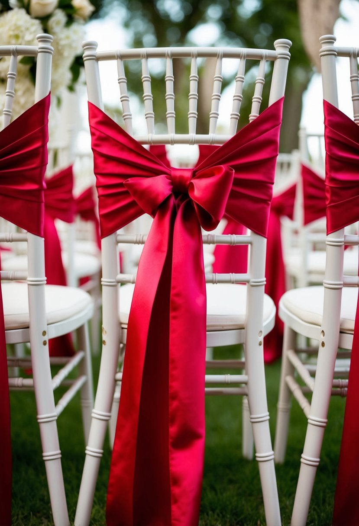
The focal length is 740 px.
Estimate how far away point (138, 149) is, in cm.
146.7
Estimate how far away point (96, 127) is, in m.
1.485
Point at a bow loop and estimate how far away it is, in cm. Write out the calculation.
Pixel: (149, 191)
Opposite edges: (127, 189), (171, 192)
Span in the image = √((171 - 127)² + (192 - 189)²) = 44 px
Physical span ≈ 8.7 cm
Depth = focal length × physical span / span in the image = 740 × 8.7 / 44 = 146.3 cm
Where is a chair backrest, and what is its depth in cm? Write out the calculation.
Pixel: (190, 138)
Opposite edges: (110, 319), (194, 47)
Span in the image = √((194 - 110)² + (319 - 47)²) = 285 px
Physical span ≈ 57.0 cm
Depth = focal length × physical span / span in the image = 740 × 57.0 / 285 = 148.0 cm
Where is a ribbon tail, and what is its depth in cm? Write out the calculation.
Pixel: (274, 286)
Opposite edges: (273, 360), (274, 211)
Span in the image = √((274 - 273)² + (360 - 211)²) = 149 px
Physical span ≈ 52.5 cm
Depth = focal length × physical span / span in the image = 740 × 52.5 / 149 = 260.7 cm
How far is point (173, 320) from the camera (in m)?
1.466
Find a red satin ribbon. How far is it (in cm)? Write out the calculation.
Pixel: (53, 245)
Opposite edges: (58, 172), (58, 355)
Span in the image = 355 - 172 = 183 px
Physical span ≈ 52.5 cm
Depth = focal length × physical span / span in the image = 740 × 52.5 / 183 = 212.3 cm
